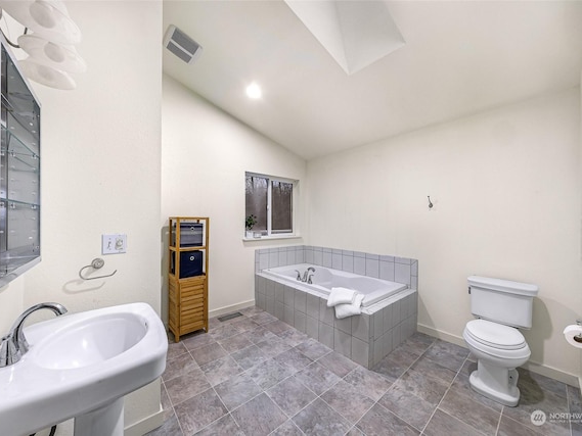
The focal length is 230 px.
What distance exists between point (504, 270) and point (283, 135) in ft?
9.32

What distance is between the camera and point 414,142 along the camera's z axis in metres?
2.71

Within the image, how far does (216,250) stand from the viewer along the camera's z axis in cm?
290

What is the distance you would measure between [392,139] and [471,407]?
2.58 meters

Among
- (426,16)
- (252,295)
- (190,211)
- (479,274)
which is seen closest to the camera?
(426,16)

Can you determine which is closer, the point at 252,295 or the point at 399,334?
the point at 399,334

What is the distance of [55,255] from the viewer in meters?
1.09

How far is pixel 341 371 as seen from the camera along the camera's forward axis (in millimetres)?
1949

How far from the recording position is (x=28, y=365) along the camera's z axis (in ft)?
2.24

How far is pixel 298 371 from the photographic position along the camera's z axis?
75.6 inches

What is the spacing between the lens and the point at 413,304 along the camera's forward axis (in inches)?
103

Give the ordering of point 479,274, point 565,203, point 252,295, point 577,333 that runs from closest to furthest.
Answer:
point 577,333 → point 565,203 → point 479,274 → point 252,295

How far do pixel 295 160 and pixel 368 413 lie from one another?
127 inches

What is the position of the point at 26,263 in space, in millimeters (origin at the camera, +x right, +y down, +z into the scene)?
(-948, 164, 769)

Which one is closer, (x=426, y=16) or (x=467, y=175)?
(x=426, y=16)

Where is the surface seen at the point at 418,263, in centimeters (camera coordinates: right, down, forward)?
(143, 52, 268)

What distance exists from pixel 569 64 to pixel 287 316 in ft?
10.5

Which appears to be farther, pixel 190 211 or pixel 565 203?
pixel 190 211

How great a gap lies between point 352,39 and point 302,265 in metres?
2.85

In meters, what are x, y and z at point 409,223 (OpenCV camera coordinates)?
(1.35, 0.06, 2.74)

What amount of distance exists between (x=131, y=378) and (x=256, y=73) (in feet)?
8.28

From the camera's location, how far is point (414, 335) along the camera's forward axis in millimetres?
2603

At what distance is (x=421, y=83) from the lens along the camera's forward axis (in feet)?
6.85
